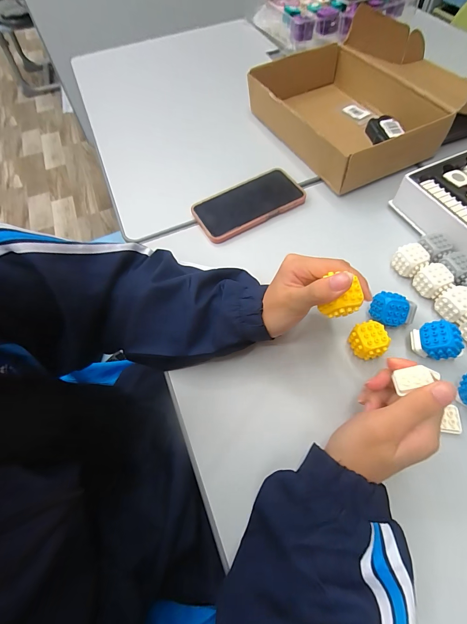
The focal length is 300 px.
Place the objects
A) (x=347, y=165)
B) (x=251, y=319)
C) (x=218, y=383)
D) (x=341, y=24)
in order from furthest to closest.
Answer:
(x=341, y=24) → (x=347, y=165) → (x=218, y=383) → (x=251, y=319)

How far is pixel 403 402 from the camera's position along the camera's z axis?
0.210 m

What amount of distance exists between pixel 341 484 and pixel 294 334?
16.8 centimetres

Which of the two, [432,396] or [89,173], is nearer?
[432,396]

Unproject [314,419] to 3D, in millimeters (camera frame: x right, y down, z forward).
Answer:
(88, 112, 309)

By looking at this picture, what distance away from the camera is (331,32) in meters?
0.669

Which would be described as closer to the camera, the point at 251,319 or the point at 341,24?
the point at 251,319

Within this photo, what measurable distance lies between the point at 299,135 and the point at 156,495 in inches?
22.86

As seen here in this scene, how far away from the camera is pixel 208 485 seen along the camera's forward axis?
295mm

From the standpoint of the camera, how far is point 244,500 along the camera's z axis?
28.6cm

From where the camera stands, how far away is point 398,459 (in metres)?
0.207

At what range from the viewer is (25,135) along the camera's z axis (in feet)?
5.560

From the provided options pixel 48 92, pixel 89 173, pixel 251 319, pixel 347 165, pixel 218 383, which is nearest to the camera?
pixel 251 319

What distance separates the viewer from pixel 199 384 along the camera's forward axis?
1.107 feet

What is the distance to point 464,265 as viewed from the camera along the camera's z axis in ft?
1.105

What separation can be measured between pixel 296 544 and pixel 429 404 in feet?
0.451

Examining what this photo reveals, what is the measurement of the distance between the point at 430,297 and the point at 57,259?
42.3cm

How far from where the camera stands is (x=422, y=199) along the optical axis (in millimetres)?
382

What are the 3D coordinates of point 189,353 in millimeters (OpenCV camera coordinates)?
(-43, 42, 314)

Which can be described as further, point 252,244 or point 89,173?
point 89,173

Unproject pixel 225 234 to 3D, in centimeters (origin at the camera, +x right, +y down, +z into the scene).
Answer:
(-0.8, -11.3, 42.6)

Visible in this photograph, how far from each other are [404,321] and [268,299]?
0.164 meters

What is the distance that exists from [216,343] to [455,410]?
0.252 m
